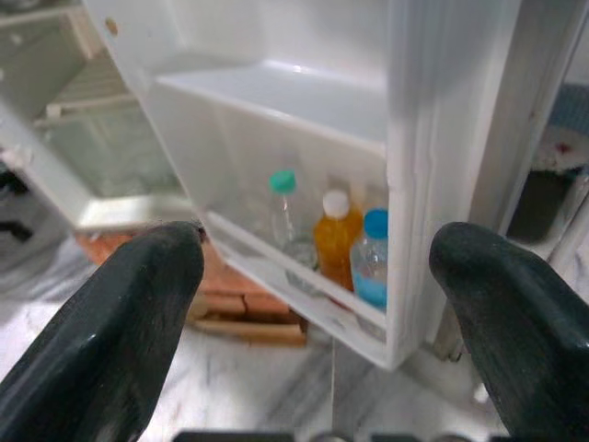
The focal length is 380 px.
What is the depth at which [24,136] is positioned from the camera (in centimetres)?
72.6

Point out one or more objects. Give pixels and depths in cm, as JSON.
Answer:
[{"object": "blue cap", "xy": [375, 224], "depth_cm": 36.8}, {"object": "green cap", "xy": [282, 181], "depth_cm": 43.5}, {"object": "orange bottle", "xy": [333, 244], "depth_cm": 44.5}]

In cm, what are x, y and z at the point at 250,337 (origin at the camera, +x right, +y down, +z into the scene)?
(-10.3, 26.9, 86.8)

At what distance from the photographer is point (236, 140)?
0.51 m

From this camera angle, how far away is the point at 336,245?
1.457ft

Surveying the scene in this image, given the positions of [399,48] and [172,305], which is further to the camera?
[399,48]

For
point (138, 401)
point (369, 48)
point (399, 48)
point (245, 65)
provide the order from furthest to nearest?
point (245, 65)
point (369, 48)
point (399, 48)
point (138, 401)

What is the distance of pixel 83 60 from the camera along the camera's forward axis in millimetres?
889

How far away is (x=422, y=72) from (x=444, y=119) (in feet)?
0.14

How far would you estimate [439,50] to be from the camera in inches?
7.73

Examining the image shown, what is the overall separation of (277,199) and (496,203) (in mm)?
246

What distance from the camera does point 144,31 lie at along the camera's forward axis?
0.39 meters

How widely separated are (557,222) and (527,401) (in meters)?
0.51

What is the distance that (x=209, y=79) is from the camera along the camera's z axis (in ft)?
1.27

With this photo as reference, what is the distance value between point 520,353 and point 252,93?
0.33 metres

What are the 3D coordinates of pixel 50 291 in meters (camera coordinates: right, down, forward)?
(-0.705, 0.201, 1.073)

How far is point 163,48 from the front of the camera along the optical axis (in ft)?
1.35

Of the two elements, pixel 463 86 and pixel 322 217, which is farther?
pixel 322 217
